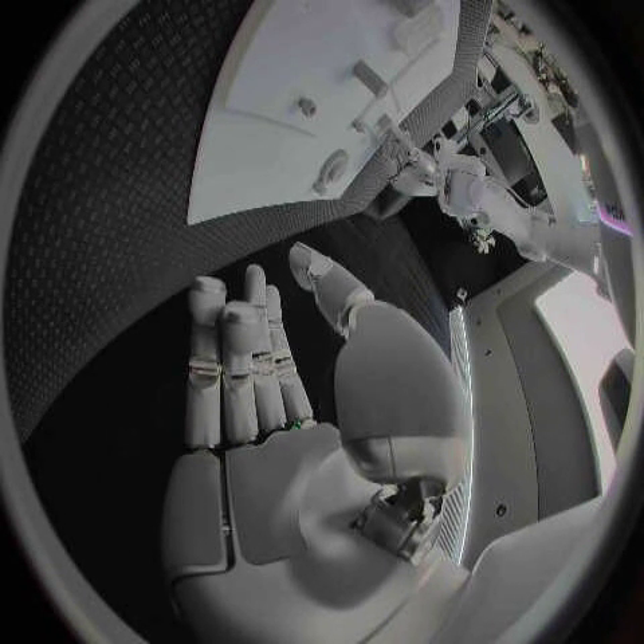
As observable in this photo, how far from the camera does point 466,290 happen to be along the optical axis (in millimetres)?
2123

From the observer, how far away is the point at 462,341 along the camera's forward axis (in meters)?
1.83

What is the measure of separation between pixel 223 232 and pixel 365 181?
0.45 meters

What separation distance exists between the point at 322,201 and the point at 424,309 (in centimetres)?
172.9

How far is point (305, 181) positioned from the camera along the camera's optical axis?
0.26m

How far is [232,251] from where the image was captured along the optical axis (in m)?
0.28

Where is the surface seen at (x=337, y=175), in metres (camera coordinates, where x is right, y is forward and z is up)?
(0.037, 0.281, 0.208)

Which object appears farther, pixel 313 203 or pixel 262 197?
pixel 313 203

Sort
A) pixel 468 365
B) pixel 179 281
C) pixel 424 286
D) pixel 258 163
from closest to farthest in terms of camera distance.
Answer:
pixel 258 163
pixel 179 281
pixel 468 365
pixel 424 286

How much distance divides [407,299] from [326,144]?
1.53 m

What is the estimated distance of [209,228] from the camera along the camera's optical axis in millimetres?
194

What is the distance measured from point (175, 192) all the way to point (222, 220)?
8.5 cm

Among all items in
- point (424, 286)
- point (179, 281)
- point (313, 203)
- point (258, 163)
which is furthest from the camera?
point (424, 286)

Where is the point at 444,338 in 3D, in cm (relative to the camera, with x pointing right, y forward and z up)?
(153.7, 183.8, -17.6)

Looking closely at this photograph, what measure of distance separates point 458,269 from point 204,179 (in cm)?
294.6

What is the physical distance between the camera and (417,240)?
7.315 ft

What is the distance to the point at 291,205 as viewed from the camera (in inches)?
12.07

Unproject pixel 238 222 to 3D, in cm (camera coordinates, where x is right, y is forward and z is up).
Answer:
(-11.3, 23.0, 11.3)

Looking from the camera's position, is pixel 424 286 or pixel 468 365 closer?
pixel 468 365

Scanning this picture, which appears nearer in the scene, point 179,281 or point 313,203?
point 179,281

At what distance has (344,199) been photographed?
48.2cm

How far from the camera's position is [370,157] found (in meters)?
0.35

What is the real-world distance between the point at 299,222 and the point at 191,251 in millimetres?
260
